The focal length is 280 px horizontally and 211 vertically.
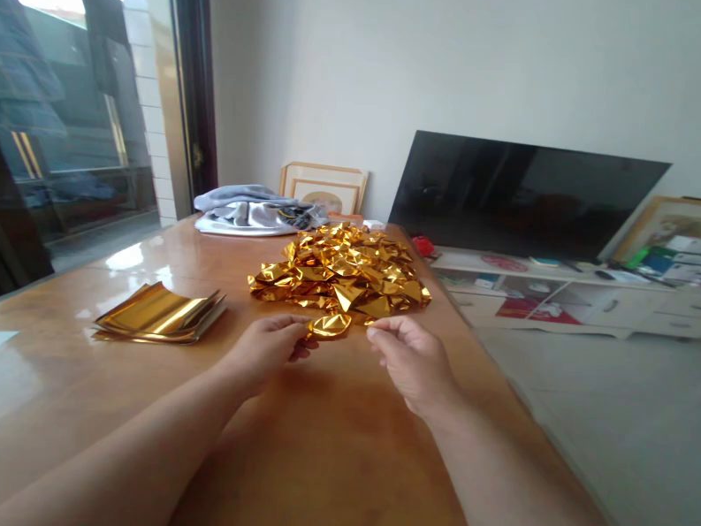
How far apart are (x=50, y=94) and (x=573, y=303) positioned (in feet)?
11.092

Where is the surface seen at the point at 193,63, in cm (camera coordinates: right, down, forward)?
(-61.6, -103.9, 102.6)

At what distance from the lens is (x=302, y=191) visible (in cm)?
159.4

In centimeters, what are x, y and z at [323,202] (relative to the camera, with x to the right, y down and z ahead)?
(-16.4, -48.2, 165.2)

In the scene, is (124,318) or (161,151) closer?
(124,318)

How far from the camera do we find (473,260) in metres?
1.656

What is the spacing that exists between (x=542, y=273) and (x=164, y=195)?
6.887ft

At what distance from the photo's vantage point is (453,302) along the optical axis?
2.214 ft

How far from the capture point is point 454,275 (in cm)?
169.7

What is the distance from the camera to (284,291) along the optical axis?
1.791 ft

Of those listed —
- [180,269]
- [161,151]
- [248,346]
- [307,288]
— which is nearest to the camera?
[248,346]

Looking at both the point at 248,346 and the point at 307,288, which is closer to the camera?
the point at 248,346

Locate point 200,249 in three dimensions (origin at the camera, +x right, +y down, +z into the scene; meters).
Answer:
(-0.836, -0.099, 1.524)

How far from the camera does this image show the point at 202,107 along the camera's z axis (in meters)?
1.142

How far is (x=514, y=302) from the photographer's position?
77.48 inches

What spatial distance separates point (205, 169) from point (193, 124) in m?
0.249

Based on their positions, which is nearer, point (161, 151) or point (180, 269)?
point (161, 151)

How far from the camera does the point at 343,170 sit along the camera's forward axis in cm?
158.7

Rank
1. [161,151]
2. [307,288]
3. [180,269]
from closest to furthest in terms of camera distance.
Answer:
[307,288], [161,151], [180,269]

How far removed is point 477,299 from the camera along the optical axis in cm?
160.3

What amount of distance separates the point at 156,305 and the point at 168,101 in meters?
1.243

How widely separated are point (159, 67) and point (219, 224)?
92.8cm

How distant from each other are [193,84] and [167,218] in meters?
0.860
